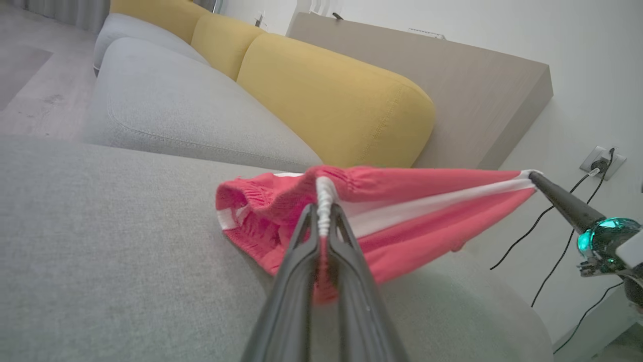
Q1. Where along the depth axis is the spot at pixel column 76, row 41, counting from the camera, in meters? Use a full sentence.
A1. The z-distance from the camera to the spot at pixel column 76, row 41 is 1.835 m.

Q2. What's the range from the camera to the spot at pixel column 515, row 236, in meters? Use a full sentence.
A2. From where the picture was taken, the spot at pixel column 515, row 236 is about 0.910 m away.

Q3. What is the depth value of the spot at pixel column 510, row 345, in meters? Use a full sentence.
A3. The spot at pixel column 510, row 345 is at a depth of 0.303 m.

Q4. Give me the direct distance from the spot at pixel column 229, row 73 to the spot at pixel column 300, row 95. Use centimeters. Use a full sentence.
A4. The distance of the spot at pixel column 229, row 73 from the spot at pixel column 300, row 95 is about 77.4 cm.

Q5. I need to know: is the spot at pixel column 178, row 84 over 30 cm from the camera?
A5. Yes.

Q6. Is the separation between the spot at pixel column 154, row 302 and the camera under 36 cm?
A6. Yes.

